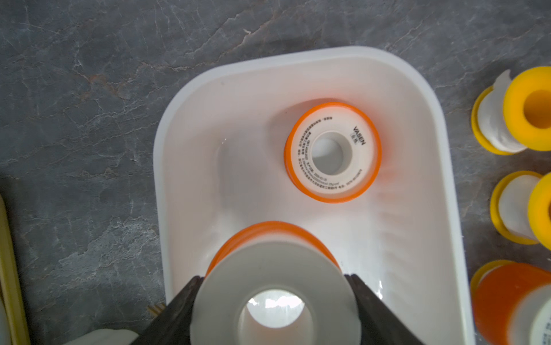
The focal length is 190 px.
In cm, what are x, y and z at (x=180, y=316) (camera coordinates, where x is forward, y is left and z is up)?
(6.2, 3.0, -4.3)

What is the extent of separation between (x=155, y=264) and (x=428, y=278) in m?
0.217

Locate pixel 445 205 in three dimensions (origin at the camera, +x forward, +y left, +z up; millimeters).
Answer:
(108, -96, -16)

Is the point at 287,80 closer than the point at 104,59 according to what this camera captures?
Yes

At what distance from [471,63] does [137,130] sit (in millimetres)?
303

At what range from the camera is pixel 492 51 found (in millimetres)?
167

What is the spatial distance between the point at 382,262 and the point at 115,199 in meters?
0.243

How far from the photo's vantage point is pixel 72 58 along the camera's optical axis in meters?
0.183

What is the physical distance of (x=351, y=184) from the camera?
0.473ft

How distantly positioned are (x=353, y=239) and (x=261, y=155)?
10.3 cm

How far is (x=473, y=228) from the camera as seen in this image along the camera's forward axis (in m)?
0.165

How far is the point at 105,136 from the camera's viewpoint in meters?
0.180

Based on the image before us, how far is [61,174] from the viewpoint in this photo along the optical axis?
182mm

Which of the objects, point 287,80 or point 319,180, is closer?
point 287,80

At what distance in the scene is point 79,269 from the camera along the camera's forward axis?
179 mm

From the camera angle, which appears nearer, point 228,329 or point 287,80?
point 228,329

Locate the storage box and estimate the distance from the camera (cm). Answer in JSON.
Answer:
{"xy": [298, 56], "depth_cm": 10.9}

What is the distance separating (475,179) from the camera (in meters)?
0.166
